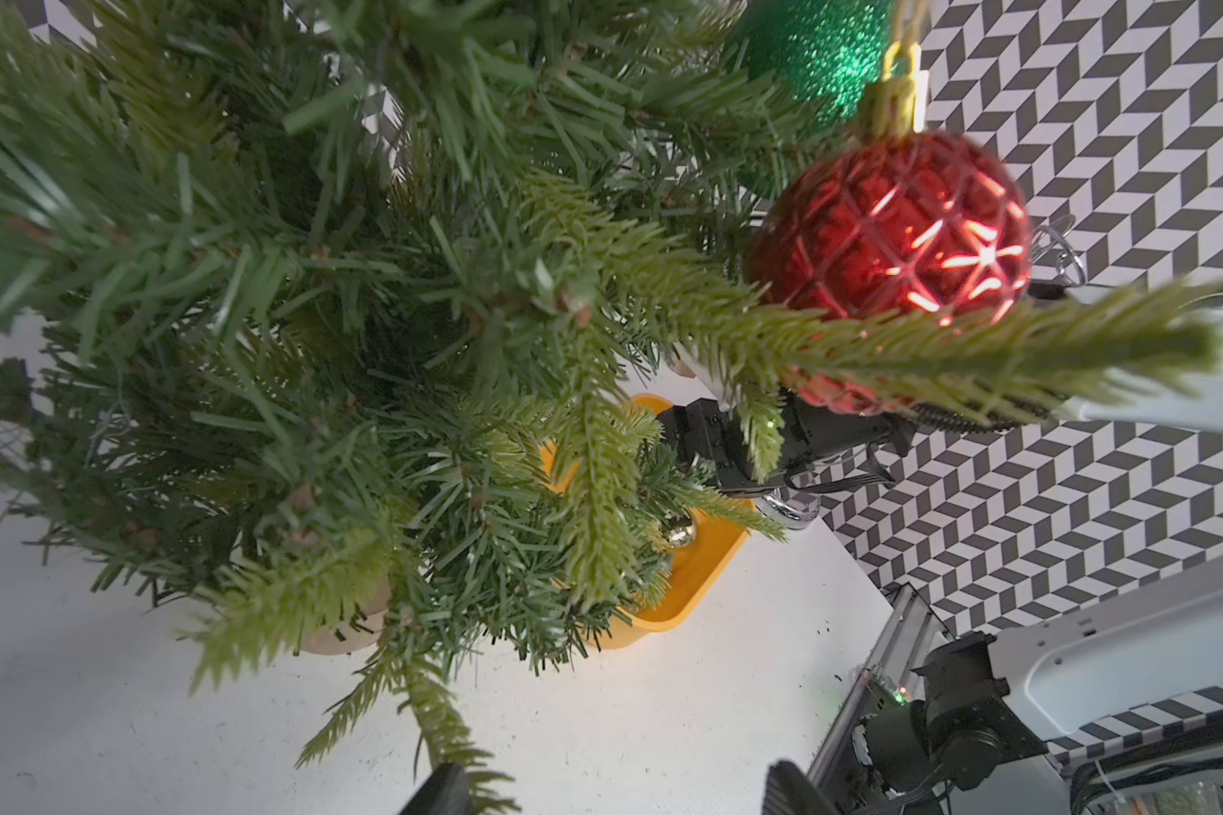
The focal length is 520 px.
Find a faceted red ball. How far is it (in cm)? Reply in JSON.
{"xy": [902, 226], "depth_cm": 9.6}
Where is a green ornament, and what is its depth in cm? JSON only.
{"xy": [814, 35], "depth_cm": 14.2}
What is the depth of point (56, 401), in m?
0.106
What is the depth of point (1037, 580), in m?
0.631
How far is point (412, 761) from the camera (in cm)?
30.2
